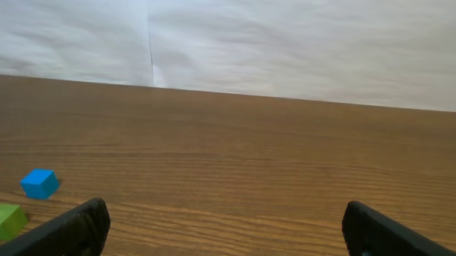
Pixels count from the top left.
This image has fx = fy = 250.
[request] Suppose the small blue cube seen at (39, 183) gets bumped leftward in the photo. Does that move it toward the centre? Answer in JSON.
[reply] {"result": "no"}
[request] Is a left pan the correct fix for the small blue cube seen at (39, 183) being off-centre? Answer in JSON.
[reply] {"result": "yes"}
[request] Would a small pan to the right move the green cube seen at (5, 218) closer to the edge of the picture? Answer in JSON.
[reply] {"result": "yes"}
